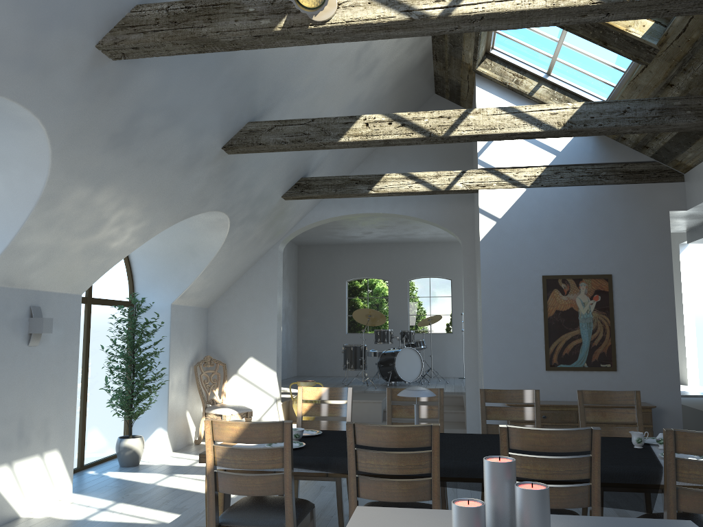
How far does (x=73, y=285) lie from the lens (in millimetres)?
5454

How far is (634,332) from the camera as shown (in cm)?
657

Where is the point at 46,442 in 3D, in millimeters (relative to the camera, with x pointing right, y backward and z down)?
(-2590, -5168, 1518)

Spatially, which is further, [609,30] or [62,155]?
[609,30]

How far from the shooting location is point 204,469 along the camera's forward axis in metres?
6.52

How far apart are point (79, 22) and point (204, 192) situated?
8.69ft

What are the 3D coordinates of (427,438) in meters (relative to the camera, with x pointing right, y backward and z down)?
(0.37, -2.97, 0.85)

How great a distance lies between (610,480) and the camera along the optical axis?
10.5 feet

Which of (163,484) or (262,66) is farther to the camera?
(163,484)

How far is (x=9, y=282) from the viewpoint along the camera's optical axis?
4.72 metres

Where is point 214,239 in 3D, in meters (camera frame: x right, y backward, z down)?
(-1.62, -7.19, -0.28)

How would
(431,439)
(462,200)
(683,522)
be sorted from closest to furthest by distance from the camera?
(683,522) → (431,439) → (462,200)

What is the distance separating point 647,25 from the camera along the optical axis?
15.9 ft

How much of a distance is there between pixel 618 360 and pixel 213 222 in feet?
15.4

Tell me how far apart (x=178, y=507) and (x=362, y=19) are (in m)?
4.11

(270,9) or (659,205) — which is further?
(659,205)

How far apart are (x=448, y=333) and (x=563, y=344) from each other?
664 cm

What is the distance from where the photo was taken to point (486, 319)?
22.4 ft

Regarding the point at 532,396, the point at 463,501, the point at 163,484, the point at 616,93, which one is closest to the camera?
the point at 463,501

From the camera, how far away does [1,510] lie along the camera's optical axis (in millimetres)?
4643

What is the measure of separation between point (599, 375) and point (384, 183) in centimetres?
320

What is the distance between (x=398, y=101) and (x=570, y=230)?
2670mm

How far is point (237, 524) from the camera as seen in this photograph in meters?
3.18
